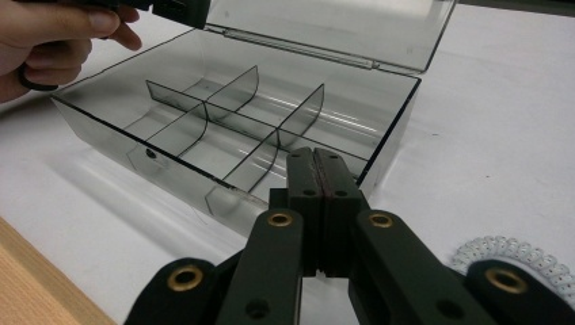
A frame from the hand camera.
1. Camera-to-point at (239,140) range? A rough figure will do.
About 20 cm.
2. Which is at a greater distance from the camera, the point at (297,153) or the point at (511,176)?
The point at (511,176).
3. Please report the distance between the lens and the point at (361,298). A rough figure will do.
About 7 cm.
